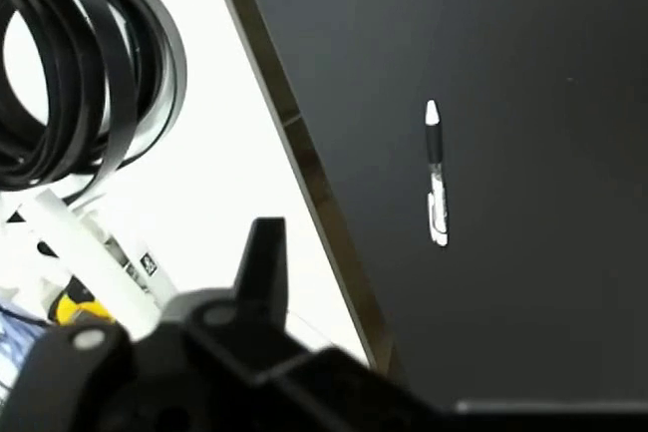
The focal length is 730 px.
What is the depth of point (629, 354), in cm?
65.9
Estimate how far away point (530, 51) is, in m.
0.59
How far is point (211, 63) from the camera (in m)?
0.66
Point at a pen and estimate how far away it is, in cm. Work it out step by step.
Pixel: (438, 204)
Edge pixels: (433, 101), (438, 245)
Size in pixels = √((438 − 433)² + (245 − 101)²) = 144 px
Physical size ≈ 13.1 cm
Distance = focal length × physical size ÷ size in pixels = 730 × 13.1 ÷ 144 = 66.4 cm
